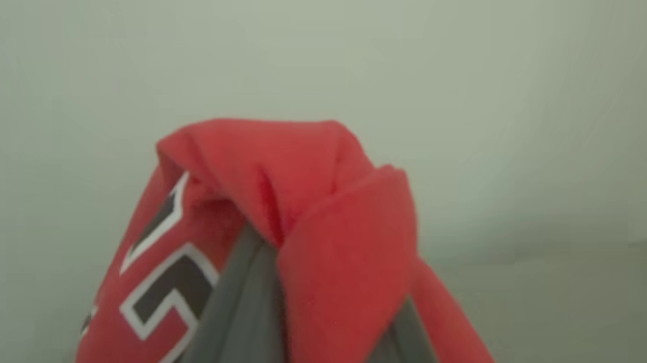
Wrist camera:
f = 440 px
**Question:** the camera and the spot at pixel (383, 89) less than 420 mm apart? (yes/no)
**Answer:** No.

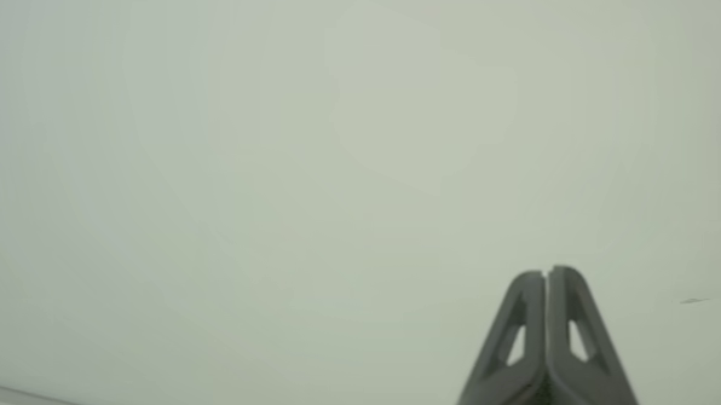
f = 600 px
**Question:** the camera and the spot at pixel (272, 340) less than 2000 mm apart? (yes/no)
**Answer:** Yes.

